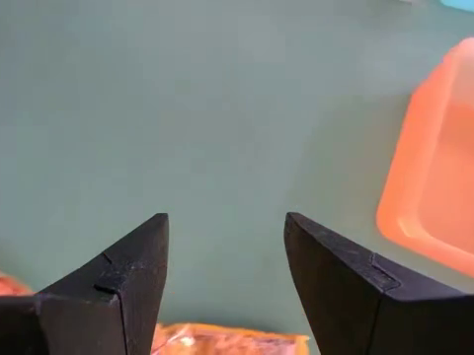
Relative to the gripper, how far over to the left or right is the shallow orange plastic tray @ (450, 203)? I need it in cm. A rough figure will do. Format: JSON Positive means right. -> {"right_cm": 23}
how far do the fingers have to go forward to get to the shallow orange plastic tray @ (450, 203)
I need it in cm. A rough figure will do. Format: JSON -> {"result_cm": 18}
